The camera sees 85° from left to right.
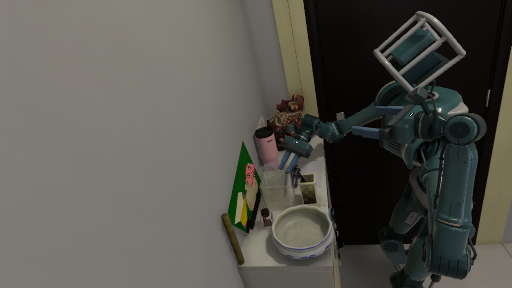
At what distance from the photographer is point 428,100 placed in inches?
36.95

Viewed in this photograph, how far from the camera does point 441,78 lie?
142.5cm

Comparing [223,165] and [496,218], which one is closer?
[223,165]

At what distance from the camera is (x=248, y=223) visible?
3.478ft

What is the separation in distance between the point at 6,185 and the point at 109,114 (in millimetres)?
187

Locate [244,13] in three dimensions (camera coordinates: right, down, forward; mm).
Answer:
(-58, -661, 1429)

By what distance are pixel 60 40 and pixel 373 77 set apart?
141.6 cm

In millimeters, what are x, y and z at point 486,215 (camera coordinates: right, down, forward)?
(1431, 444, 1750)

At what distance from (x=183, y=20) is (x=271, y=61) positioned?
2.667 feet

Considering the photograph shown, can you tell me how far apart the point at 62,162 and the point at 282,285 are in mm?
796

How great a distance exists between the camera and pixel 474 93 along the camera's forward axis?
1434mm

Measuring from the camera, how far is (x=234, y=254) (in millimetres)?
932

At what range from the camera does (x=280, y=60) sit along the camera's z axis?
59.57 inches

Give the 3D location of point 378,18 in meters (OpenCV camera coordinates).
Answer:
(0.583, -0.597, 1.342)

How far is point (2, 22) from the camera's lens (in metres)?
0.324

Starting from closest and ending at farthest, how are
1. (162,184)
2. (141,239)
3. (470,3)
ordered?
1. (141,239)
2. (162,184)
3. (470,3)

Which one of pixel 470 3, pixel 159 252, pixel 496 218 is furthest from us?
pixel 496 218

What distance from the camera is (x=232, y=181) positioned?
99.3 cm

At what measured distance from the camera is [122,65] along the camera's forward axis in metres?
0.512

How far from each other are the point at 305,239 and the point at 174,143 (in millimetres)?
566

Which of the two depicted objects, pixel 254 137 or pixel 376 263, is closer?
pixel 254 137

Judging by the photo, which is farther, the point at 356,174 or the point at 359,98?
the point at 356,174

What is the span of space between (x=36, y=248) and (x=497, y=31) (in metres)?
1.786
